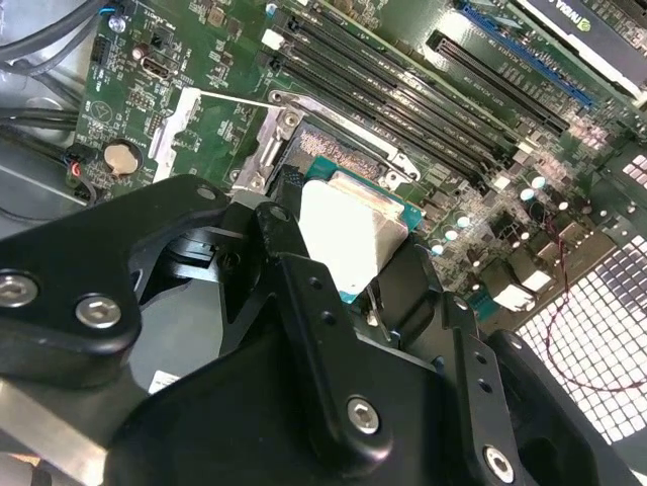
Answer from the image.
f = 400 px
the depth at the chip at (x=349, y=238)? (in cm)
about 14.5 centimetres

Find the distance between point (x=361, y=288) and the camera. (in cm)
about 16.0 centimetres

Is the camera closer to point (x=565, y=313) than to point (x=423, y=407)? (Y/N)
N

